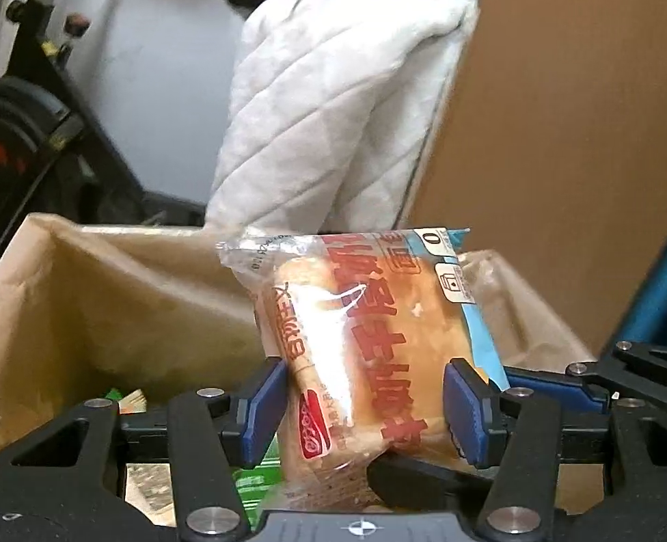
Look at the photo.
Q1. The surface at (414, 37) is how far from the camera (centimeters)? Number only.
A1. 66.2

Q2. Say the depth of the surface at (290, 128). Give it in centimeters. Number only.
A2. 68.9

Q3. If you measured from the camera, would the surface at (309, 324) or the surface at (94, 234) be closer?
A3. surface at (309, 324)

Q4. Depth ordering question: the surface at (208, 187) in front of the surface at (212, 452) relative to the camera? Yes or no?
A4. No

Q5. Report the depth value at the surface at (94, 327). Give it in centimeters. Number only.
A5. 28.4

